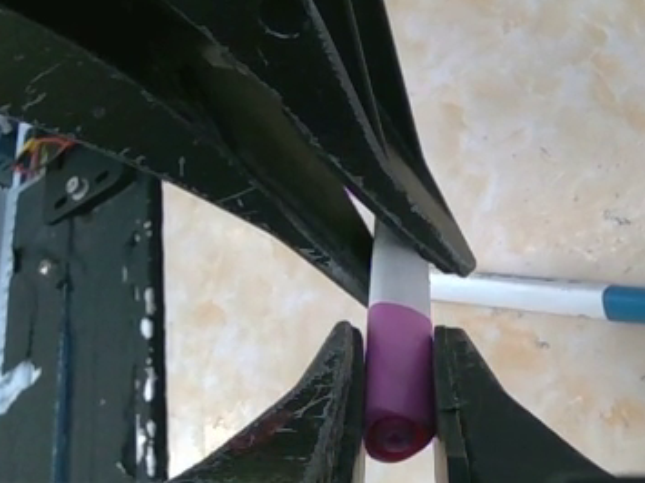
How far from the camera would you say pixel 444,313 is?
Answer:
31.0 centimeters
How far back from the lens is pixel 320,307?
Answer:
35.1 centimeters
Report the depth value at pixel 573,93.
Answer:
31.1 centimeters
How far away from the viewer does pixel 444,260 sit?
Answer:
17.3 centimeters
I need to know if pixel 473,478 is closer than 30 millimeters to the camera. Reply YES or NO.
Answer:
NO
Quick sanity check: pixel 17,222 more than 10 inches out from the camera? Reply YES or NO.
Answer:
YES
